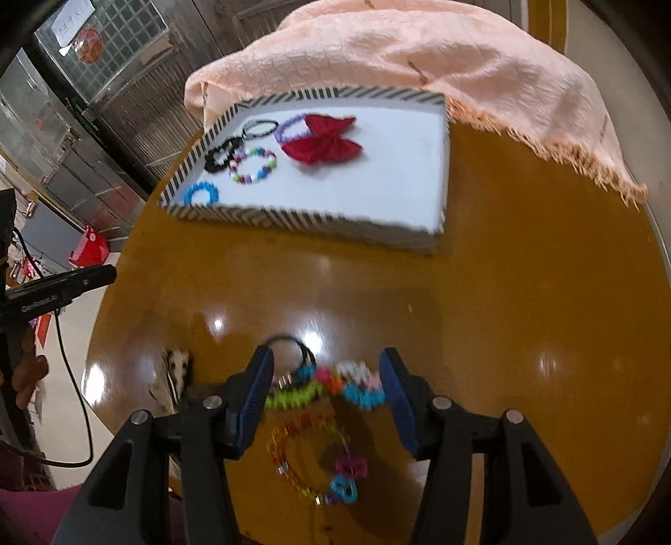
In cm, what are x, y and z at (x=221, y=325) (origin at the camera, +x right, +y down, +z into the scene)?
(-9.3, 3.6, 21.9)

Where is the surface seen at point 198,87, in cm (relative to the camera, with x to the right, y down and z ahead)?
(-22.1, -34.6, 30.7)

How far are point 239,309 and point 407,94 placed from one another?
0.323 meters

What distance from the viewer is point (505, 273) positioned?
0.173m

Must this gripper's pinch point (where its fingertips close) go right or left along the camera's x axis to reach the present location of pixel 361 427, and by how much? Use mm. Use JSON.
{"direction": "right", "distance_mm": 25}

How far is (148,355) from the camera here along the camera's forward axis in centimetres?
22.8

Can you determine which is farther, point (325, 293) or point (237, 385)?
point (325, 293)

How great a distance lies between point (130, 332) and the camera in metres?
0.250

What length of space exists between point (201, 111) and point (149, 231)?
0.322m

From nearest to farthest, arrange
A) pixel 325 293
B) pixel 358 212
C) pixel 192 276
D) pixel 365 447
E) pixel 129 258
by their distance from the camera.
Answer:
pixel 365 447, pixel 325 293, pixel 358 212, pixel 192 276, pixel 129 258

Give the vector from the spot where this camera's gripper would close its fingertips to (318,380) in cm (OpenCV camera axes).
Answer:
(-0.5, 2.8, 4.0)

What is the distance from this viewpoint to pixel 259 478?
0.156 meters

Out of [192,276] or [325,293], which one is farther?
[192,276]

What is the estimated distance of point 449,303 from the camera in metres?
0.177

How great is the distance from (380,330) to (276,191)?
183 mm

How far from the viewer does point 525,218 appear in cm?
18.5

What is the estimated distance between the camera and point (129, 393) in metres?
0.216

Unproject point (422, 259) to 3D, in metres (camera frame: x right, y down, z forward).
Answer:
(0.079, -0.021, 0.197)

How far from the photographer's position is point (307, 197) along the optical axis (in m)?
0.249

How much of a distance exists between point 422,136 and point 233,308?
0.911ft

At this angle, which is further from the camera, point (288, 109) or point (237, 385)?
point (288, 109)

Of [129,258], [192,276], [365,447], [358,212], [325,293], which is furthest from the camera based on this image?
[129,258]

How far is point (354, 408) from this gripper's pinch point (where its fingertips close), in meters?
0.064

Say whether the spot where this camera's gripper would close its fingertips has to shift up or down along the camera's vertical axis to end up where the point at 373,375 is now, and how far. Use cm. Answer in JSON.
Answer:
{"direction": "down", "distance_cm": 2.5}

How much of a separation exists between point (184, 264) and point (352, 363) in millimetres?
217

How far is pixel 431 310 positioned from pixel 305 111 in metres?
0.330

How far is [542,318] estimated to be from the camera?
15.0 cm
